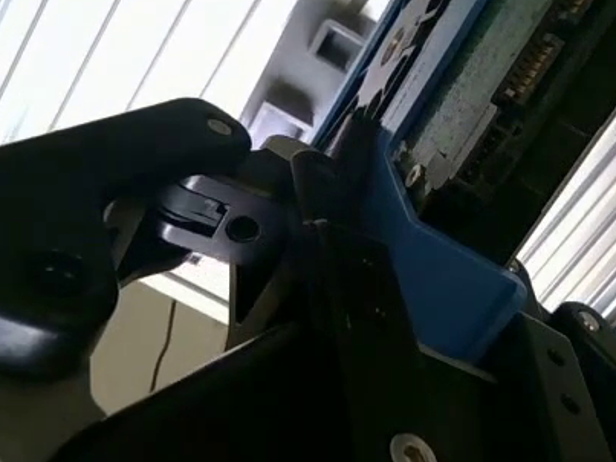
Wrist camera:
The distance from the camera to point (142, 66) comes out to 44.6 cm.
The distance from the camera to point (440, 77) comes out to 13.5 cm.
The distance from the camera to point (560, 46) comes out to 11.0 cm.
The distance from the camera to point (170, 158) comes out to 10.0 cm.
The distance from the camera to point (584, 250) comes out to 49.7 cm.
